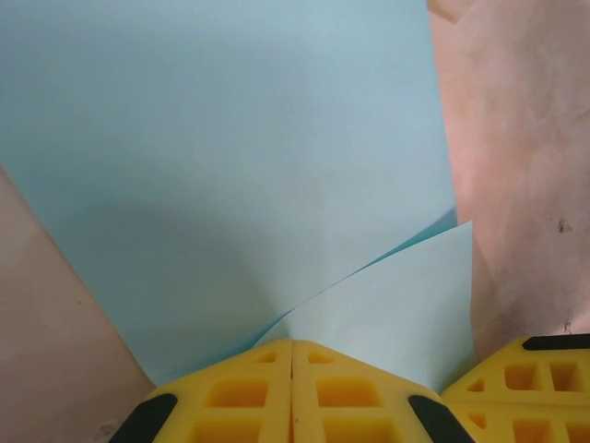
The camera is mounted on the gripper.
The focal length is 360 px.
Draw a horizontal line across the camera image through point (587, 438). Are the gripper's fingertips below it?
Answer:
no
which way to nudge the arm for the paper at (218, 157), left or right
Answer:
left
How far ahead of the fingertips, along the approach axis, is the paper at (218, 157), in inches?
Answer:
0.3
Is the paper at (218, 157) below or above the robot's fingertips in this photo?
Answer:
above
